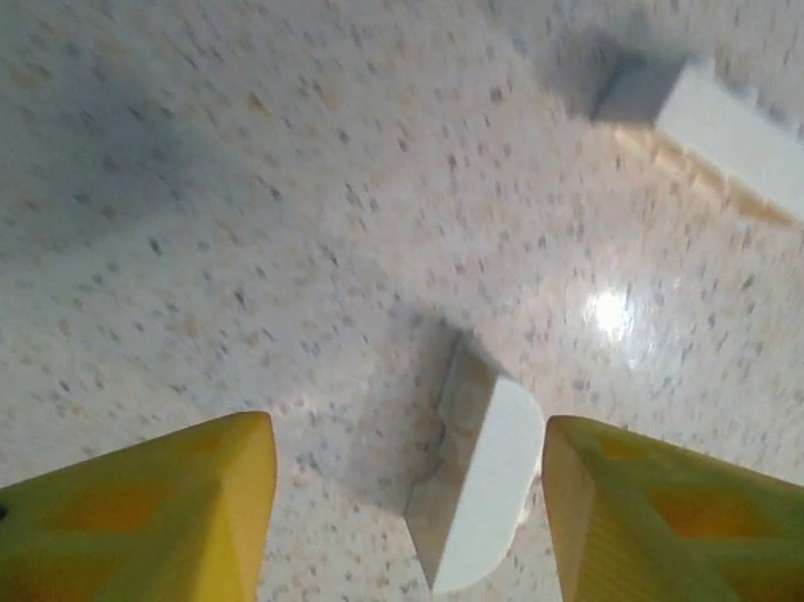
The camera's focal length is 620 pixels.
Prompt: Would a coin placed midway between the small bright glare at (609, 312) and the loose white brick at (476, 483) be on the right of the loose white brick at (476, 483) in the photo?
Response: yes

Prompt: If the goal is to get the small bright glare at (609, 312) nearer the photo's vertical midline, should I tap its left or right side?
Response: right

